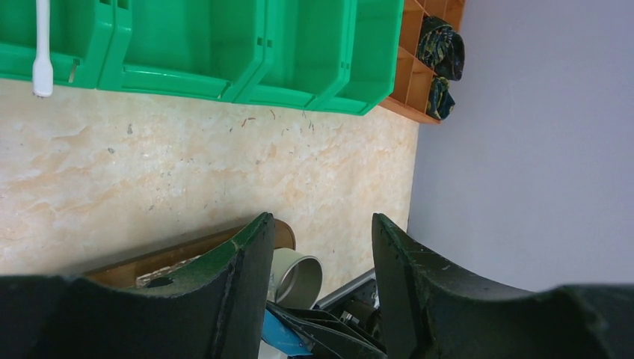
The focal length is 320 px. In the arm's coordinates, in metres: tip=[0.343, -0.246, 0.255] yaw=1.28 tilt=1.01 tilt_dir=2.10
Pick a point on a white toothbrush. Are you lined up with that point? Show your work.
White toothbrush: at (42, 52)
Where the gripper would land if lowered vertically: (138, 166)
Gap right in the picture ~ -0.067 m
Gap up in the picture ~ 0.087 m
Picture right, in the arm's axes = (cos(yaw), sin(yaw)) = (cos(1.28), sin(1.28)) = (0.287, 0.958)
Picture up, in the arm's axes = (-sin(yaw), cos(yaw)) = (-0.958, 0.287)
Move = gap right * picture right + gap up * picture up = -0.067 * (0.287, 0.958) + 0.087 * (-0.958, 0.287) = (-0.103, -0.039) m
Target = tip + move = (0.343, -0.246) + (-0.103, -0.039) = (0.240, -0.285) m
Distance to move = sqrt((-0.103)**2 + (-0.039)**2) = 0.110 m
Lined up (within 0.02 m)? 0.110 >= 0.02, so no
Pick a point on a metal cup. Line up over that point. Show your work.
Metal cup: at (299, 279)
Where the gripper would land if lowered vertically: (138, 166)
Gap right in the picture ~ 0.144 m
Gap up in the picture ~ -0.150 m
Picture right, in the arm's axes = (cos(yaw), sin(yaw)) = (cos(1.28), sin(1.28)) = (0.287, 0.958)
Picture up, in the arm's axes = (-sin(yaw), cos(yaw)) = (-0.958, 0.287)
Move = gap right * picture right + gap up * picture up = 0.144 * (0.287, 0.958) + (-0.150) * (-0.958, 0.287) = (0.185, 0.095) m
Target = tip + move = (0.343, -0.246) + (0.185, 0.095) = (0.528, -0.151) m
Distance to move = sqrt(0.185**2 + 0.095**2) = 0.208 m
Lined up to begin with (within 0.02 m)? 0.208 >= 0.02, so no
